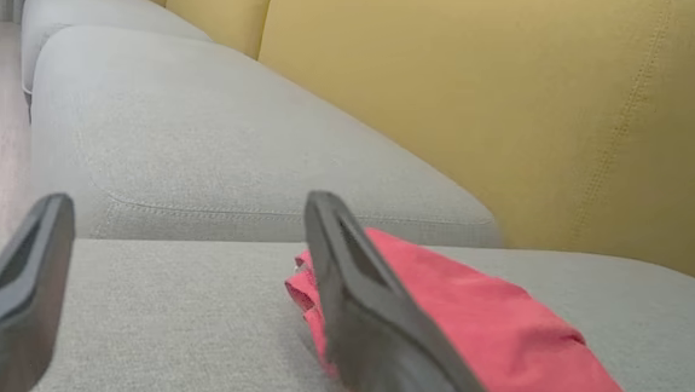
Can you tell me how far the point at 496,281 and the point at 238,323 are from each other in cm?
16.0

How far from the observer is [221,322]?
13.47 inches

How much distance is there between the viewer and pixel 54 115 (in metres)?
0.84

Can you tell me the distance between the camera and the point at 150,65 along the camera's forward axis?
103.7cm

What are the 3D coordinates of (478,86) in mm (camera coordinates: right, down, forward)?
(189, -166, 963)

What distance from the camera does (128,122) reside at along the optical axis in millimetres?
740

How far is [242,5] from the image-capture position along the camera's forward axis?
1756mm

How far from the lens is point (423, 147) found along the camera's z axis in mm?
1052

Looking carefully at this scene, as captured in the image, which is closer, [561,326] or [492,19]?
[561,326]

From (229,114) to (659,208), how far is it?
1.856 ft

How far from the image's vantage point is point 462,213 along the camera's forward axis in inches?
32.79

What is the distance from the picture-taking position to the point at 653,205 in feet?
2.81

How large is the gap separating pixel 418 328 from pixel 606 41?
80.8 centimetres

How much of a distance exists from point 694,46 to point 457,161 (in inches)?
12.71

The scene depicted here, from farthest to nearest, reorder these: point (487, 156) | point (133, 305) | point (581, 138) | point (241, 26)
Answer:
point (241, 26)
point (487, 156)
point (581, 138)
point (133, 305)

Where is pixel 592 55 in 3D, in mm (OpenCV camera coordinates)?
(294, -176, 820)

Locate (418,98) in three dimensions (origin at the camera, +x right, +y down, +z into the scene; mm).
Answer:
(117, -167, 1075)

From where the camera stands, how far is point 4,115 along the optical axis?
1625mm

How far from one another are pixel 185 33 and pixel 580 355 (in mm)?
1553

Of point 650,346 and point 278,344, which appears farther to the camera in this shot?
point 650,346

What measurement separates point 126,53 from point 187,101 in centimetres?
35.0

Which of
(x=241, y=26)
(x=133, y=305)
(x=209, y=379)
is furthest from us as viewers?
(x=241, y=26)

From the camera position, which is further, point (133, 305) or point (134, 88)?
point (134, 88)
